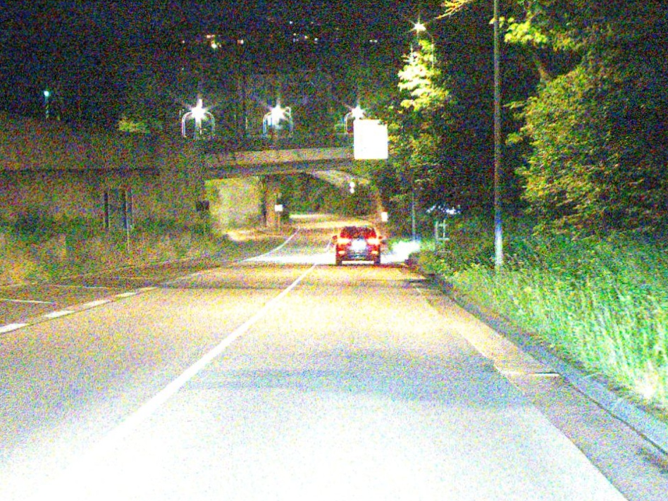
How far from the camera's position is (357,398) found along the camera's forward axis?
2162 centimetres

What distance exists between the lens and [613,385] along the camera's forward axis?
69.8ft

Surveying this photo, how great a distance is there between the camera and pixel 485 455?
53.7 ft

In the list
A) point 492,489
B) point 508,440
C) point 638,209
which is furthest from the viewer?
point 638,209

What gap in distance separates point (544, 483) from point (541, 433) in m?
3.70

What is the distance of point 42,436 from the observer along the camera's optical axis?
57.4 ft

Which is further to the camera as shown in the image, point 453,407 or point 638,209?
point 638,209

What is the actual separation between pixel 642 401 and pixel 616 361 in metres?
3.49

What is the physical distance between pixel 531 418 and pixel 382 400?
2050mm

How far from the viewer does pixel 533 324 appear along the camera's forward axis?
110 ft

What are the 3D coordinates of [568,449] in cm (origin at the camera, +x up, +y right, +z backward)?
(-139, 165, -1694)

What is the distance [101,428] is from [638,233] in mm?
16667

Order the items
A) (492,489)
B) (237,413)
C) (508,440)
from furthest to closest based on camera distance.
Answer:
(237,413) → (508,440) → (492,489)

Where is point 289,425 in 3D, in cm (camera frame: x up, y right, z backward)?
(-133, -34, -1849)

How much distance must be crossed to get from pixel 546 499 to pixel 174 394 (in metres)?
8.50

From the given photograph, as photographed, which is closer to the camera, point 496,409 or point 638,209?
point 496,409

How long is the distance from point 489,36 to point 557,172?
45.6 feet

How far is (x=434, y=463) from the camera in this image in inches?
618

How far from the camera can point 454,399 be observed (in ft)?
71.5

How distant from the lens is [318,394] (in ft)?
72.2

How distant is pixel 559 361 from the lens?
27.1 m

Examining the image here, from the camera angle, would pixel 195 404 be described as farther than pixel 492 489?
Yes

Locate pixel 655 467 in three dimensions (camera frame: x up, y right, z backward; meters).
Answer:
(-1.39, 2.07, -15.47)
